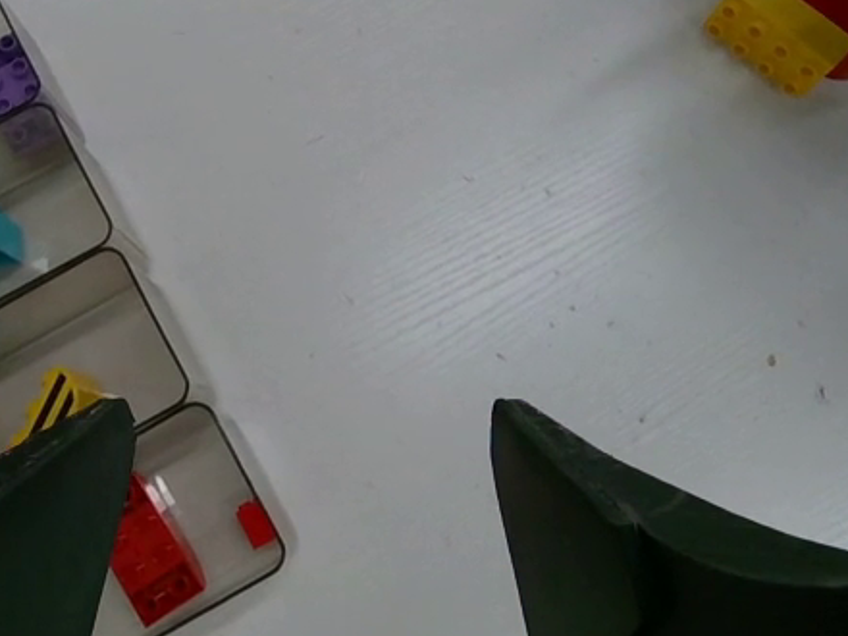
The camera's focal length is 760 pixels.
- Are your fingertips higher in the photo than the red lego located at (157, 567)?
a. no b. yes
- b
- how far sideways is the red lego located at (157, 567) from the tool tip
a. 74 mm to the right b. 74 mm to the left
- b
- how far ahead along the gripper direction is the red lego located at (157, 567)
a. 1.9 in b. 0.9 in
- a
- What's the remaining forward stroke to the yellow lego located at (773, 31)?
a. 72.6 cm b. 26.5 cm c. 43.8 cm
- b
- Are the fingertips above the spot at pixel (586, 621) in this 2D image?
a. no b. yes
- b
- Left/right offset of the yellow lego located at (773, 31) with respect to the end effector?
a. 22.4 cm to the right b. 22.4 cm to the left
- a
